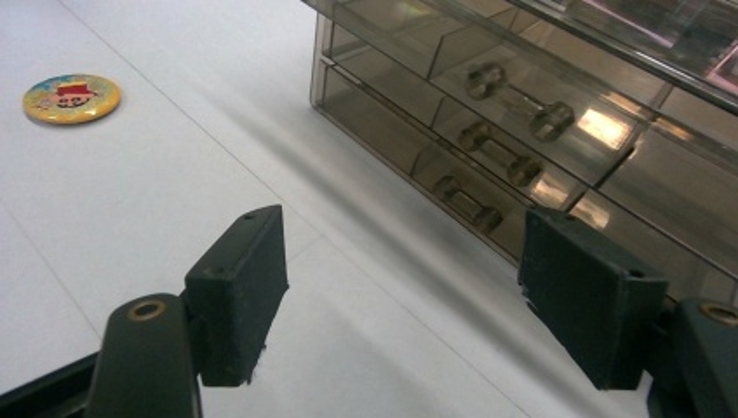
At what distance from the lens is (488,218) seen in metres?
0.179

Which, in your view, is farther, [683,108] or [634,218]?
[634,218]

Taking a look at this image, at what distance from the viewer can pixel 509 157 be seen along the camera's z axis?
0.161 meters

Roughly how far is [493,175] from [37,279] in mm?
192

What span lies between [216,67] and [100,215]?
0.128 m

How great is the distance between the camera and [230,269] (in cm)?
7.0

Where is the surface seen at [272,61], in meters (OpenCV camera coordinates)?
(-0.067, -0.102, 0.264)

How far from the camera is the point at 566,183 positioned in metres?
0.151

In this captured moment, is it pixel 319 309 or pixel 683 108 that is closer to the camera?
pixel 683 108

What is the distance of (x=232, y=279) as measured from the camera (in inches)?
2.67

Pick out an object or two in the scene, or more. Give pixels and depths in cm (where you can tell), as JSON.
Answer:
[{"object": "smoky clear drawer box", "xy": [540, 114]}, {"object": "badge", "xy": [72, 98], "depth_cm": 20.0}]

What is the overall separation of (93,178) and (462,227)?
0.184 meters

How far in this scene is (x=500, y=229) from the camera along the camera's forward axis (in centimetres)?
18.4

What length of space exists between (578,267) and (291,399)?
0.355ft

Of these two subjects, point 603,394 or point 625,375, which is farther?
point 603,394

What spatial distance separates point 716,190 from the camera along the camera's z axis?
12.1cm

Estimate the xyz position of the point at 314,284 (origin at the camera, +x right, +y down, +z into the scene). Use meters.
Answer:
(-0.024, 0.033, 0.165)

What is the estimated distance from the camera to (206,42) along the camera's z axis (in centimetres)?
26.5
